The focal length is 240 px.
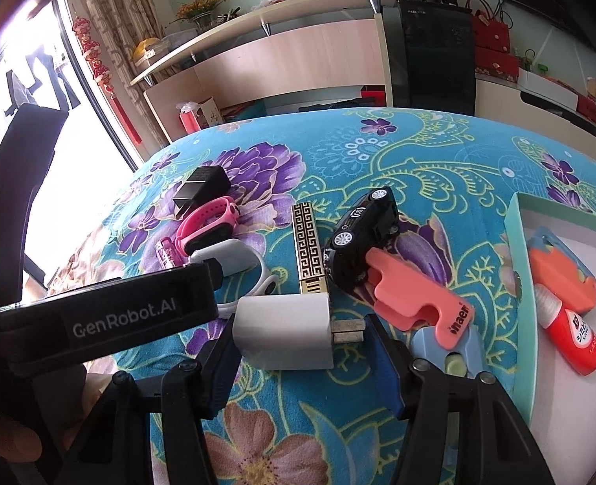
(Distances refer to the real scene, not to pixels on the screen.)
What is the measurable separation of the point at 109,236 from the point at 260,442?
31.7 centimetres

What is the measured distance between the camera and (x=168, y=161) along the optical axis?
380 mm

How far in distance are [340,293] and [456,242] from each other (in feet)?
0.294

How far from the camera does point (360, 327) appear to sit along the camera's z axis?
0.106 metres

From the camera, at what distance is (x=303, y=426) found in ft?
0.308

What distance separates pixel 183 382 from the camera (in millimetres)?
64

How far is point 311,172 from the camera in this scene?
0.743 ft

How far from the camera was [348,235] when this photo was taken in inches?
5.01

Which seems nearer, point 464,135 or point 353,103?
point 464,135

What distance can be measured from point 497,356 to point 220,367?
13.9cm

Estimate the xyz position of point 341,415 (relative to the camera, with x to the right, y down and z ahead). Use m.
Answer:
(0.021, 0.084, 0.094)

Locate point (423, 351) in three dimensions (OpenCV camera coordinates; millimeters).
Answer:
(58, 50, 92)

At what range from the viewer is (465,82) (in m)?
0.714

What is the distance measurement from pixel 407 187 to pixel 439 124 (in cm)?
13.8

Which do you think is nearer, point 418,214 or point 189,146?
point 418,214

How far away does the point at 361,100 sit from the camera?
1.120 metres

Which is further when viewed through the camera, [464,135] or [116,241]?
[116,241]

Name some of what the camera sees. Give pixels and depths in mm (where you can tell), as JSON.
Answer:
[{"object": "coral clip", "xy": [417, 297], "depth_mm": 107}, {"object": "white charger", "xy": [283, 332], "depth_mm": 92}, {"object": "orange case", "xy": [562, 273]}, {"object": "red glue bottle", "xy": [570, 336]}, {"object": "teal-rimmed white tray", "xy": [519, 262]}]
